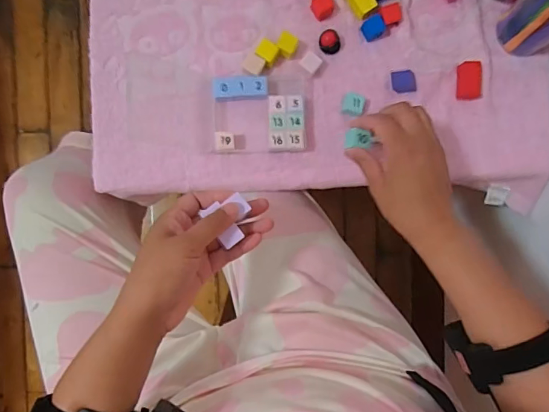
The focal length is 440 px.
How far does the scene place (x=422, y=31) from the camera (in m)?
0.566

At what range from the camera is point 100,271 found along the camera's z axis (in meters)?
0.512

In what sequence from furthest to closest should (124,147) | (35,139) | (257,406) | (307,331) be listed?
(35,139), (124,147), (307,331), (257,406)

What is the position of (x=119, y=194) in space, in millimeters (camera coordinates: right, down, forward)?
(-190, -14, 536)

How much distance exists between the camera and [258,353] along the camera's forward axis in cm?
47.4

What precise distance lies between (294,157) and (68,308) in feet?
1.052

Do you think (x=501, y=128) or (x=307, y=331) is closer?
(x=307, y=331)

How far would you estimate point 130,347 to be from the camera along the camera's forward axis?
33.2 centimetres

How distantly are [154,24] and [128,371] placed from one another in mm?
411

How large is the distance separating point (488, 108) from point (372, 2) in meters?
0.193

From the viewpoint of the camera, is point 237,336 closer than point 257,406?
No

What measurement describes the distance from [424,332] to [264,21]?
1.400 ft

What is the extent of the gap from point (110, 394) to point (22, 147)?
924 mm

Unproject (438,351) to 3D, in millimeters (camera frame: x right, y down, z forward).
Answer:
(195, 173, 513)

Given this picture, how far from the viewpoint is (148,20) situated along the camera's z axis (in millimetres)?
548

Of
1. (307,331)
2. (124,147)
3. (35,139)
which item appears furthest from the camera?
(35,139)

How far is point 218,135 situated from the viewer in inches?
20.47

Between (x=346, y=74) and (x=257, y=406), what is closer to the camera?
(x=257, y=406)

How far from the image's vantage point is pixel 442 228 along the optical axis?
40.4 cm

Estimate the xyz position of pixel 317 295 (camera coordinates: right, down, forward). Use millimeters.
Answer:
(46, 98, 471)

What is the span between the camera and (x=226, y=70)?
1.786 feet

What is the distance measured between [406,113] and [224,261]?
0.231 meters

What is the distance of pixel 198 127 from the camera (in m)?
0.535
